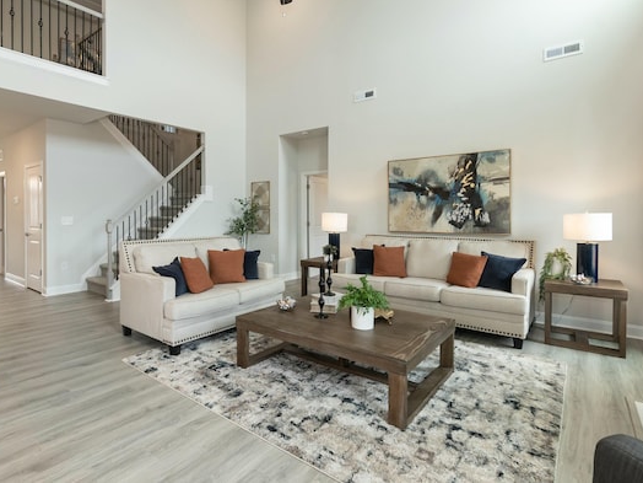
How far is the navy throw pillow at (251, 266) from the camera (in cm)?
447.7
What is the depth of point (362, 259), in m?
5.000
